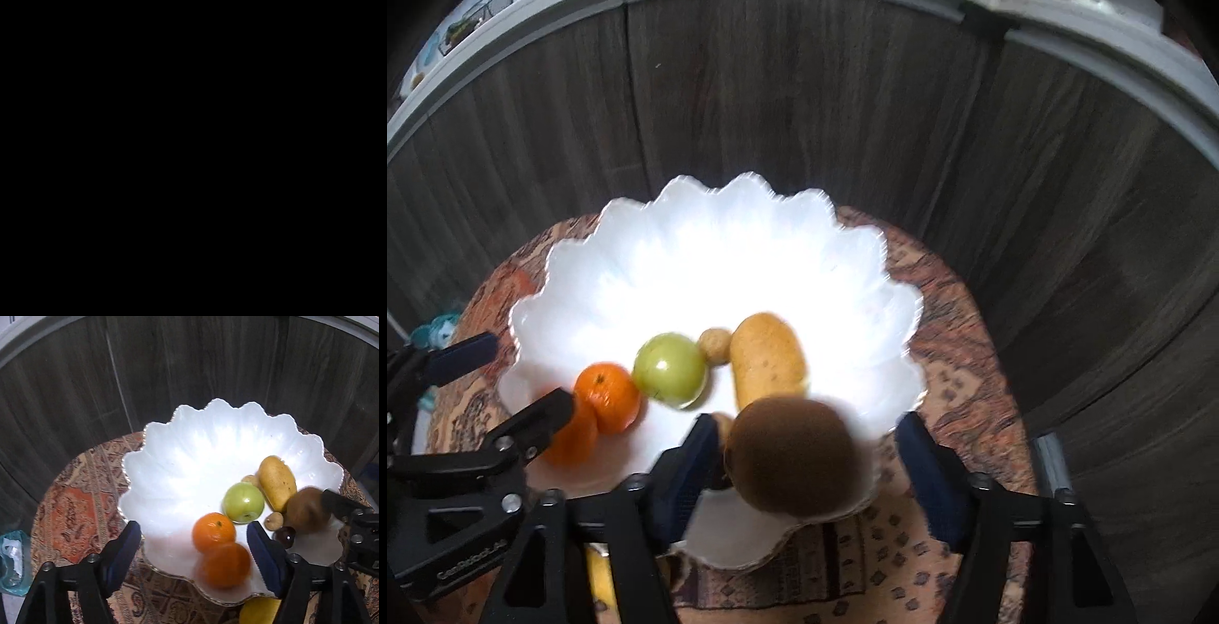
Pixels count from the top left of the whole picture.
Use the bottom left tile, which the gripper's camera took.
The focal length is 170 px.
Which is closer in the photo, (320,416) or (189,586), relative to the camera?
(189,586)

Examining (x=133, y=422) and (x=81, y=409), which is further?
(x=133, y=422)

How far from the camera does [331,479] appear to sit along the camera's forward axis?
0.585 ft

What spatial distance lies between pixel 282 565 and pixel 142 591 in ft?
0.533

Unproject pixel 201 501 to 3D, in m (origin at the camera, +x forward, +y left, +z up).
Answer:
(0.223, -0.015, -0.041)

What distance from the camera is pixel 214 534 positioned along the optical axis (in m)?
0.159

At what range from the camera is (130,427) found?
16.03 inches

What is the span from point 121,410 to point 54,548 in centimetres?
31.5

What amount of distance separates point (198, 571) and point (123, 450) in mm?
248

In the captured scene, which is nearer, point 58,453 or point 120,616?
point 120,616

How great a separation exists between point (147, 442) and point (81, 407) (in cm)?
22.6

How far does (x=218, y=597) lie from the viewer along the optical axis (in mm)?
102

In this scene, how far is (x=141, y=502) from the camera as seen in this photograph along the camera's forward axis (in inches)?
7.13

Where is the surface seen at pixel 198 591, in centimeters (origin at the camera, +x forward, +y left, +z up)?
(11.1, -0.7, -9.3)

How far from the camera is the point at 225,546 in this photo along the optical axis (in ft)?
0.460

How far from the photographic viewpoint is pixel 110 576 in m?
0.061

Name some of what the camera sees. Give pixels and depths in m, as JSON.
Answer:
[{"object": "patterned counter", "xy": [82, 512], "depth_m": 0.224}]

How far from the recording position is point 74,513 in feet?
0.727
